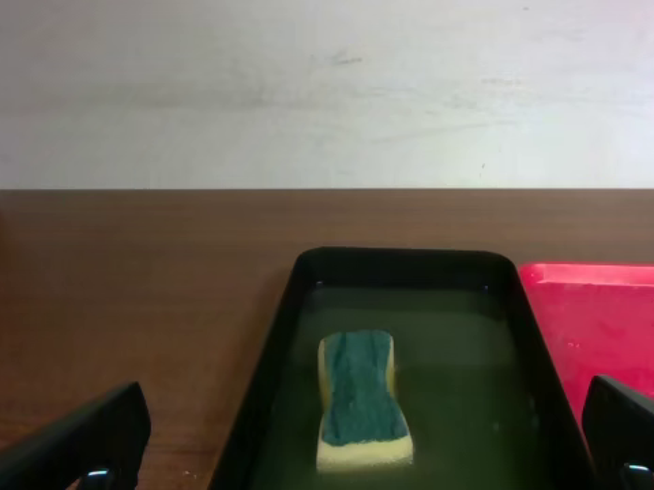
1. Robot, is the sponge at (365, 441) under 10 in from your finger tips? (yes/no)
yes
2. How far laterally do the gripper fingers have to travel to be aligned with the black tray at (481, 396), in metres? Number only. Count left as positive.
-0.08
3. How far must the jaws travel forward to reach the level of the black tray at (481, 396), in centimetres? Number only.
16
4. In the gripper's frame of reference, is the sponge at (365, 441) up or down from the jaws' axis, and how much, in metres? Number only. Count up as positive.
-0.13
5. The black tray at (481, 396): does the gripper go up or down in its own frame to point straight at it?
down
